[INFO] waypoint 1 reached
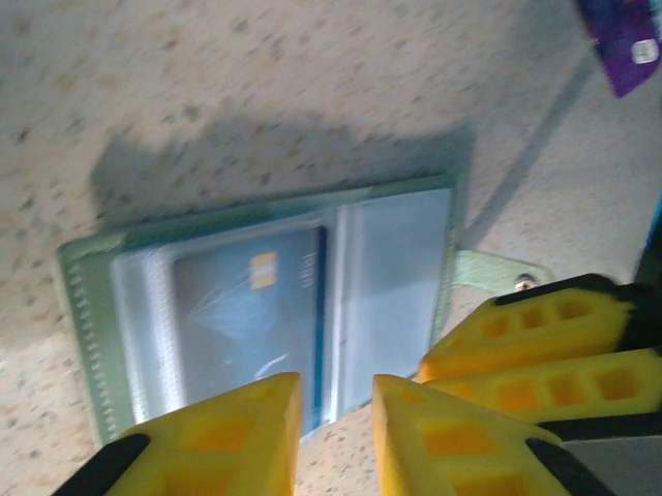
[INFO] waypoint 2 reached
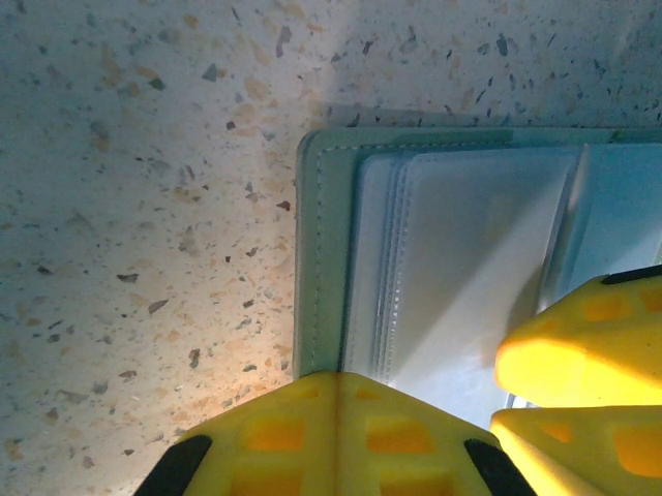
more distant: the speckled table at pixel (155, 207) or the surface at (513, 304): The surface at (513, 304).
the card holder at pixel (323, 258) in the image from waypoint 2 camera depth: 8cm.
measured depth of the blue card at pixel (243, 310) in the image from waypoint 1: 12cm.
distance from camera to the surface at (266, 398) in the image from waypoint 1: 8cm.
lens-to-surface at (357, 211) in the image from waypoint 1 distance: 14cm.
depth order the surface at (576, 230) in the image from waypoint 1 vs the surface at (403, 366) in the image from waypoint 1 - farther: The surface at (576, 230) in the image from waypoint 1.
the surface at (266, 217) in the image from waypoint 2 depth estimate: 8cm.
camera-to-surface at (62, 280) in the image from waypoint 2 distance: 7cm.
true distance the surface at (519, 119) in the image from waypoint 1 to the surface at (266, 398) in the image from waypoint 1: 20cm.
